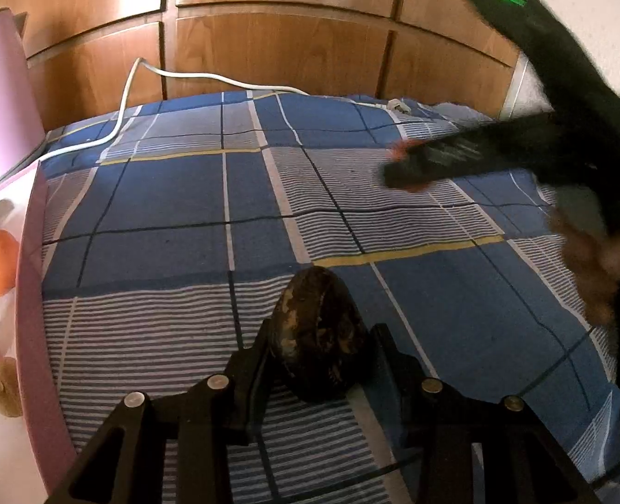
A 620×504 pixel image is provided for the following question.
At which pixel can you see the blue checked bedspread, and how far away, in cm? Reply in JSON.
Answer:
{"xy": [164, 192], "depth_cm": 19.4}

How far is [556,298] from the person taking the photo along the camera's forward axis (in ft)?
0.494

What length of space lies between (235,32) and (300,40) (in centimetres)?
10.8

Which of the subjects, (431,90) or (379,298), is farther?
(431,90)

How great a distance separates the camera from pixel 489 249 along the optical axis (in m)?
0.185

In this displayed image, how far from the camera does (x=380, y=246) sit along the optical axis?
0.175 metres

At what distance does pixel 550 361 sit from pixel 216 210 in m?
0.234

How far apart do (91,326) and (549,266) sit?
1.057ft

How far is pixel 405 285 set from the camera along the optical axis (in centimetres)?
15.2

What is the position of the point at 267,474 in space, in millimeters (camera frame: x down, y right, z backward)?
(77, -16, -76)

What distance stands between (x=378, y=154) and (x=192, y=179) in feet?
0.611

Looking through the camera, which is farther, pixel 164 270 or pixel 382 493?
pixel 164 270

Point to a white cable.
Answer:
(123, 103)

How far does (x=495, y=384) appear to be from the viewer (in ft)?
0.345

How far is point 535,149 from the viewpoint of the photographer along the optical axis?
2.41 inches

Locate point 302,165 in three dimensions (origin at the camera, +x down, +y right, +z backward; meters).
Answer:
(-0.075, -0.007, -0.242)

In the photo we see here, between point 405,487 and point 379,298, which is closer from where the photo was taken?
point 405,487

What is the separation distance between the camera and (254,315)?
128mm

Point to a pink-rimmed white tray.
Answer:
(32, 303)

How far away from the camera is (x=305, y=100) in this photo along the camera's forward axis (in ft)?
1.138

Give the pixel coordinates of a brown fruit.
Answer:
(4, 387)
